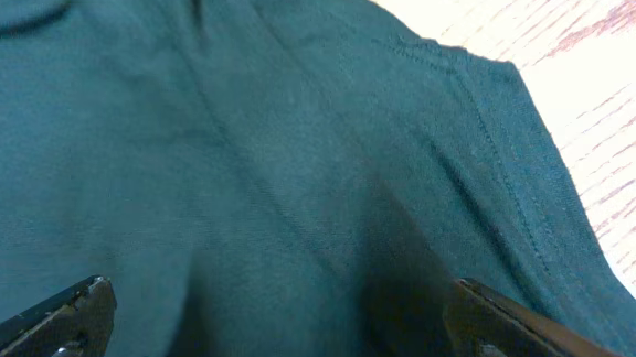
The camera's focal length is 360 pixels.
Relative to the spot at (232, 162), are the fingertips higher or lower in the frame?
Lower
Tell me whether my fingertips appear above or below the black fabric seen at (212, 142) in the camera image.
Below
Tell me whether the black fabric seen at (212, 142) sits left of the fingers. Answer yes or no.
Yes
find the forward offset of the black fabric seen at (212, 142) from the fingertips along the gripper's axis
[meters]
0.082 m
